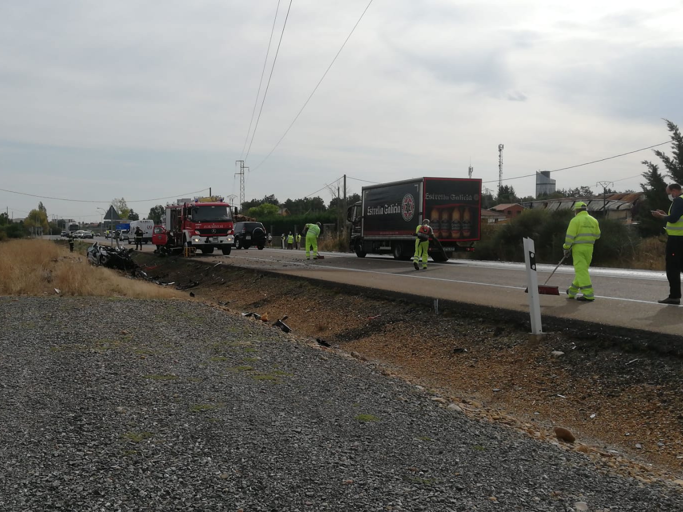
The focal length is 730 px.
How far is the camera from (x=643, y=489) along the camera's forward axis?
15.3 ft

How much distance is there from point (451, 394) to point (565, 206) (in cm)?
4928

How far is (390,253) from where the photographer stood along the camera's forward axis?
30.0m

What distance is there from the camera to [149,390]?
21.4 ft

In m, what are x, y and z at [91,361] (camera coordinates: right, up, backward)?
(-2.79, -1.18, -7.89)

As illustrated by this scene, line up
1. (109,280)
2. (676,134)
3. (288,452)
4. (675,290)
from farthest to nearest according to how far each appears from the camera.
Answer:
(676,134)
(109,280)
(675,290)
(288,452)

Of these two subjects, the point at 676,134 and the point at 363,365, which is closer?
the point at 363,365

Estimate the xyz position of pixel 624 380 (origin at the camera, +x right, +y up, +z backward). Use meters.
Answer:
(2.97, -1.32, -7.95)

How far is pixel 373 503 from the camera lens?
4119 mm

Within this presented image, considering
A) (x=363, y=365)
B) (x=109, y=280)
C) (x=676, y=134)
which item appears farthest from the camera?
(x=676, y=134)

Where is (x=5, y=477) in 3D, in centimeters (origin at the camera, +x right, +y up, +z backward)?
(-200, -132, -415)

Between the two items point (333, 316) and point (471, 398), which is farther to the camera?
point (333, 316)

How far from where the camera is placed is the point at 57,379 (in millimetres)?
6895

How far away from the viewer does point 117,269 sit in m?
31.0

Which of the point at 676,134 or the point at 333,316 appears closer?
the point at 333,316

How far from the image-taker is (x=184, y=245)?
35.9 m

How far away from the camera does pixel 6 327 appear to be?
34.3 ft

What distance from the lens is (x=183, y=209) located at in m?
35.6

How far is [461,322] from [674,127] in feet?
102

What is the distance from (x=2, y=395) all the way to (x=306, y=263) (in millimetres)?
21281

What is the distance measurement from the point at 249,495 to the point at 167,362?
416cm

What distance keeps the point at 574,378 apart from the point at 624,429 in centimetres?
140

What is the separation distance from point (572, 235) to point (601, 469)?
7310 mm
